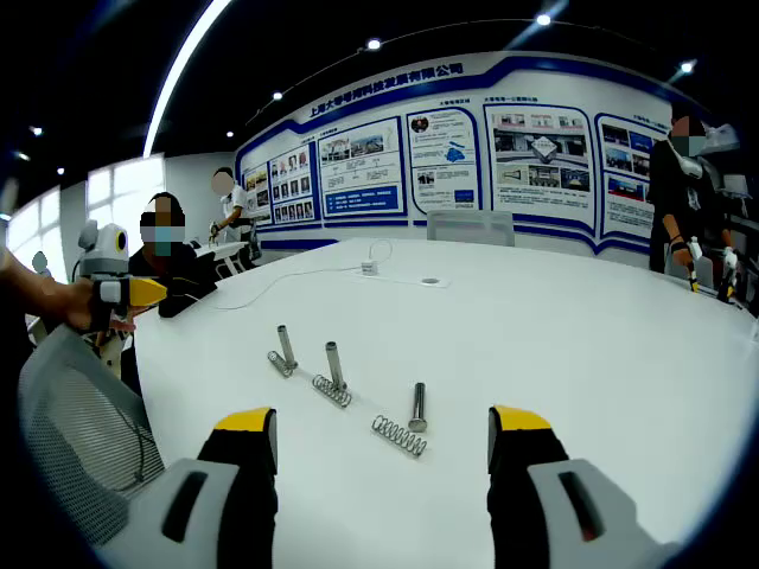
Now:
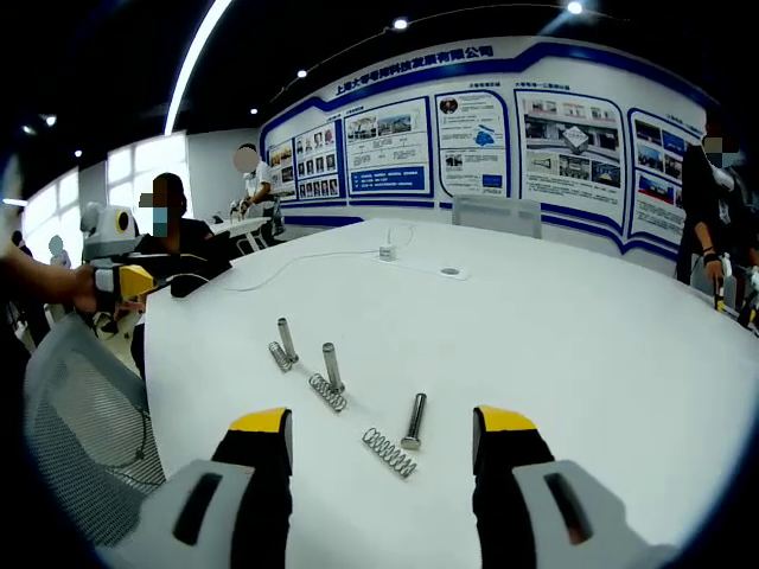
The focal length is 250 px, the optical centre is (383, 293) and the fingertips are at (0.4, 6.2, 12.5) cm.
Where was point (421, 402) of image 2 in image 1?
[421, 390]
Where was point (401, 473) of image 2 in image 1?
[413, 452]
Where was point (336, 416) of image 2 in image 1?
[342, 411]
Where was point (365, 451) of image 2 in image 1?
[376, 437]
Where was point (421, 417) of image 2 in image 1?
[423, 402]
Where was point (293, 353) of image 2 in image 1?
[292, 360]
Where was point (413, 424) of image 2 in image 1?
[417, 408]
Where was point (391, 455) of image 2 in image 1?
[402, 437]
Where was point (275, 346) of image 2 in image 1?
[274, 355]
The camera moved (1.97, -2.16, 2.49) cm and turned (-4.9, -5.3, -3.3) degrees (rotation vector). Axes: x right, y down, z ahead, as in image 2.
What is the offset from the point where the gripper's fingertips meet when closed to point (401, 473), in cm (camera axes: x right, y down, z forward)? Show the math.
Match in image 1: (413, 452)
Lens distortion: too large to triangulate
Estimated depth ≈ 15.8 cm
Right of the camera ≈ 1.4 cm
Down from the camera ≈ 14.0 cm
Offset = (right, down, depth) − fingertips = (1.4, 14.0, 15.8) − (0.4, 6.2, 12.5) = (1.0, 7.8, 3.3) cm
Between the fingers? no
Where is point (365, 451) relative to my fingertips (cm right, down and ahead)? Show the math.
Match in image 1: (376, 437)
Lens distortion: too large to triangulate
Estimated depth ≈ 18.0 cm
Right of the camera ≈ -1.5 cm
Down from the camera ≈ 13.2 cm
Offset = (right, down, depth) − fingertips = (-1.5, 13.2, 18.0) − (0.4, 6.2, 12.5) = (-1.9, 7.0, 5.5) cm
Between the fingers? no
